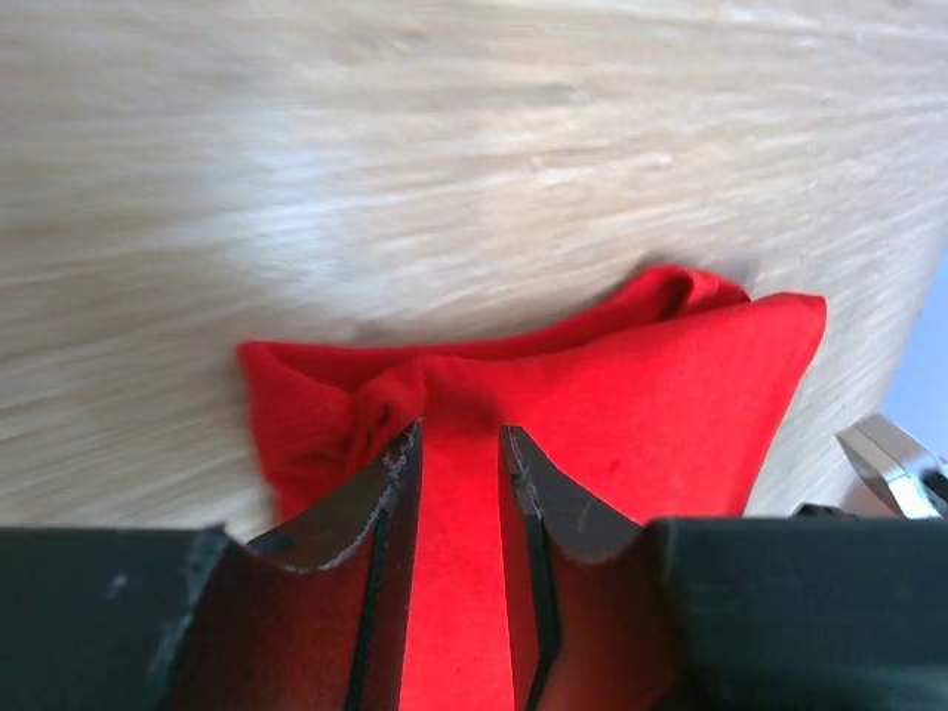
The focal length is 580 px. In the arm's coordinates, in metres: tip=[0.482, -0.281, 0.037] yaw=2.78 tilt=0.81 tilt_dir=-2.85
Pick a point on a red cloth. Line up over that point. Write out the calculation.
Red cloth: pixel (656, 393)
Spot straight below the gripper: (447, 420)
Offset right in the picture ≈ 0.084 m
Offset up in the picture ≈ -0.016 m (measured in the arm's xy plane; from this camera angle, the point appears above the landing spot)
Picture right, in the arm's axes = (cos(yaw), sin(yaw)) = (cos(2.78), sin(2.78)) = (-0.935, 0.354)
Picture up, in the arm's axes = (-sin(yaw), cos(yaw)) = (-0.354, -0.935)
Move = offset right * picture right + offset up * picture up = 0.084 * (-0.935, 0.354) + (-0.016) * (-0.354, -0.935) = (-0.073, 0.045) m
Goal = tip + move = (0.482, -0.281) + (-0.073, 0.045) = (0.409, -0.236) m
Length of the move = sqrt((-0.073)^2 + 0.045^2) = 0.086 m
Lined up already (within 0.02 m)? 0.086 >= 0.02, so no
